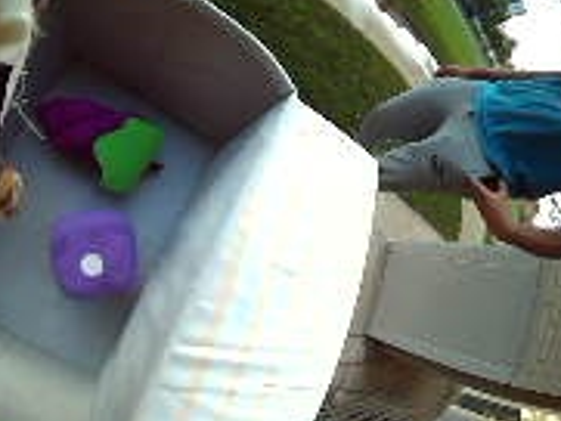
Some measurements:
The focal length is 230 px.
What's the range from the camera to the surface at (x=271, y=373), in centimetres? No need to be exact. 33 cm
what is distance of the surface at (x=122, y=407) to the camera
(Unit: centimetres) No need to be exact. 10 cm
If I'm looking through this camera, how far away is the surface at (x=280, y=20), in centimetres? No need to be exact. 130 cm
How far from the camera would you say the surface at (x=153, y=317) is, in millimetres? 141 mm
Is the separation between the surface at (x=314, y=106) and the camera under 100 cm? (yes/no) no
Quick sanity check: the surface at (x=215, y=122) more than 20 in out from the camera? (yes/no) no
